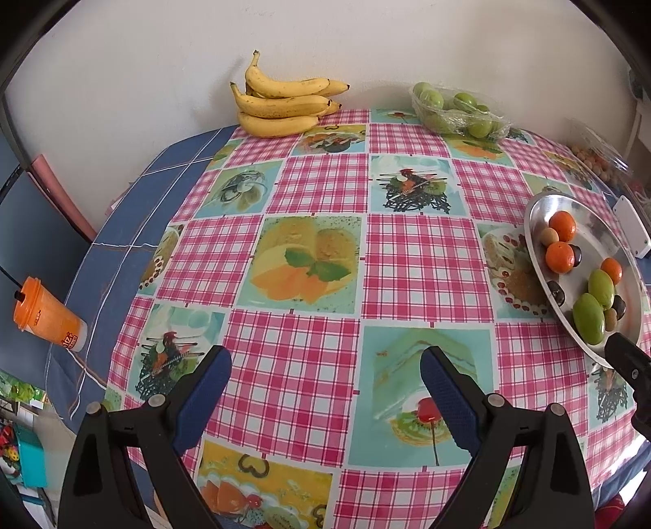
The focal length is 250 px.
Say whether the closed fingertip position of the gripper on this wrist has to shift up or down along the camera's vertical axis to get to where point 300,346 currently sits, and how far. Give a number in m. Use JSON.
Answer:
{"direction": "down", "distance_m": 0.021}

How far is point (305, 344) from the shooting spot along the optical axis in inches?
8.01

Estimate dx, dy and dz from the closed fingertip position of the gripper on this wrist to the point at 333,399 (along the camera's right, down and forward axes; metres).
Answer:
(0.007, 0.057, 0.045)

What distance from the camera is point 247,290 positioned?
241 mm

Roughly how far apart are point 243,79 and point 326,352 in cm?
56.4

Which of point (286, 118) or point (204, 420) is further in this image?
point (286, 118)

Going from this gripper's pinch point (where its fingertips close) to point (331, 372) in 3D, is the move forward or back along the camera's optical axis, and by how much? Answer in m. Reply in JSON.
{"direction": "forward", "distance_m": 0.057}

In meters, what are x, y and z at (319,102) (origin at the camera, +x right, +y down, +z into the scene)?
(-0.008, -0.303, 0.349)

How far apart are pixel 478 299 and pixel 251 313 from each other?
0.698ft

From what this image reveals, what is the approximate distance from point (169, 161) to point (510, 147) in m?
0.735

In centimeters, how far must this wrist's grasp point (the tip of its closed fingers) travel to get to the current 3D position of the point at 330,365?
6.9

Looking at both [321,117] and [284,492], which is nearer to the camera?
[284,492]

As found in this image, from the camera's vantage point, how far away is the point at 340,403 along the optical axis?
17.4 centimetres

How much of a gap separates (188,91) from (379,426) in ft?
2.395

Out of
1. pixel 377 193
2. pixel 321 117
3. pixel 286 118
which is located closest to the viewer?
pixel 377 193

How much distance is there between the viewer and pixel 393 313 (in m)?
0.205

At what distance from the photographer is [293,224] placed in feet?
0.903

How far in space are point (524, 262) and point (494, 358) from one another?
0.118 m

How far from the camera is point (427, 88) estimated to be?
314mm

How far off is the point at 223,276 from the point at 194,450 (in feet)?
0.598

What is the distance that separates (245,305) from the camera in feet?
0.760

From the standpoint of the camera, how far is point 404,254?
235mm

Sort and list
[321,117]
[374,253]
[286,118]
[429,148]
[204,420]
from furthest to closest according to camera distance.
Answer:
[321,117] → [286,118] → [429,148] → [374,253] → [204,420]

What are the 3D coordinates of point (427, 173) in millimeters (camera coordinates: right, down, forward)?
(138, -143, 294)

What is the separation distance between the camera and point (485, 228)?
0.234 metres

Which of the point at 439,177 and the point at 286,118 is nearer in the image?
the point at 439,177

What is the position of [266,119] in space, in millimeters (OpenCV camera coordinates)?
(-109, -303, 393)
